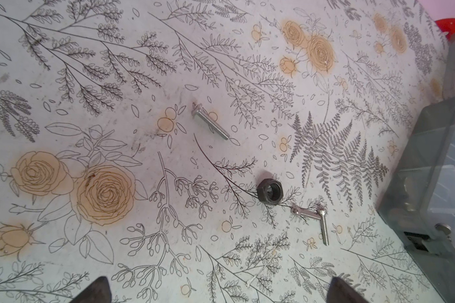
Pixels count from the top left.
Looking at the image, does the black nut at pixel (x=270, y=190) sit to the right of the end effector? Yes.
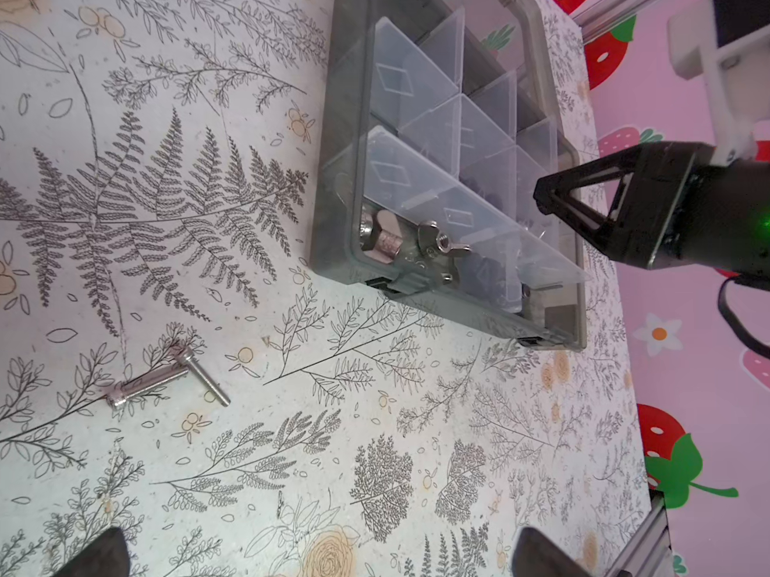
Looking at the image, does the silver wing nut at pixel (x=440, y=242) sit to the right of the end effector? Yes.
